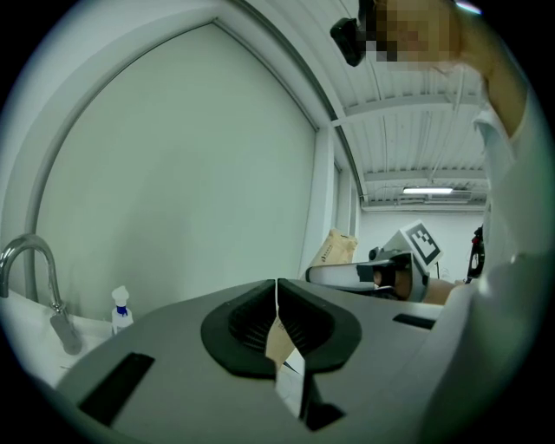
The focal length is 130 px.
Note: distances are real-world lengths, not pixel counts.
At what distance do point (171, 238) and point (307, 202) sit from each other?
1.027 metres

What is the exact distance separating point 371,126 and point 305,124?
3.482 feet

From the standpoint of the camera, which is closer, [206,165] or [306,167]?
[206,165]

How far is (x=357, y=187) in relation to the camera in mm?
2610

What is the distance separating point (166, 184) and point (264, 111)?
2.443 feet

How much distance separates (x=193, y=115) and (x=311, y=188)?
1067 mm

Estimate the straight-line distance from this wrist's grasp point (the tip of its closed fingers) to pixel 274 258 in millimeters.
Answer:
738

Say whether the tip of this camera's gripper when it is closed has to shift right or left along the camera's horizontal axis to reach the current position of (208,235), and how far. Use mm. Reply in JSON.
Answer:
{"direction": "left", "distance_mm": 284}

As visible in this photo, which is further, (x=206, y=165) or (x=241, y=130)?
(x=241, y=130)

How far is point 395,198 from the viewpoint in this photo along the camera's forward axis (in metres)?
2.748

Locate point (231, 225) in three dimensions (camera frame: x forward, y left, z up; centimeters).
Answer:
(58.3, 20.4, -2.6)

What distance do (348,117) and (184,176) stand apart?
5.685ft

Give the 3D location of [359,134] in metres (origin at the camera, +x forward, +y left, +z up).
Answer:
(1.548, -1.230, 1.256)

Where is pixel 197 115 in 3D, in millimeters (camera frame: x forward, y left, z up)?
(415, 333, 438)

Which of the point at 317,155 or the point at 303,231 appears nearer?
the point at 303,231

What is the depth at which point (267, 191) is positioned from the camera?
762mm

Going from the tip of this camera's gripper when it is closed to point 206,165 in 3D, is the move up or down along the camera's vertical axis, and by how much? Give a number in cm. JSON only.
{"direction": "up", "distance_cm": 27.6}

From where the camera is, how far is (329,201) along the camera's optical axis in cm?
116.7

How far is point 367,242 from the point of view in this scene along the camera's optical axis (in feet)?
9.832

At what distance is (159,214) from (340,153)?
2112mm

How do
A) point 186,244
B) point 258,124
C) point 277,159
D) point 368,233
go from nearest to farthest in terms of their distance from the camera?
point 186,244 < point 258,124 < point 277,159 < point 368,233

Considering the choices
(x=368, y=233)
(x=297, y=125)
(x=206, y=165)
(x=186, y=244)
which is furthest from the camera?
(x=368, y=233)

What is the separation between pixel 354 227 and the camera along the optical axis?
2.249 m

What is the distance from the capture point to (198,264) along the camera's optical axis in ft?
1.505

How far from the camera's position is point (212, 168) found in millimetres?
497

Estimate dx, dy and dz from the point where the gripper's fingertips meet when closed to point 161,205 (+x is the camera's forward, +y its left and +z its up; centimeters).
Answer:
(24.9, 39.6, 10.2)

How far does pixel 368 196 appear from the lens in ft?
9.907
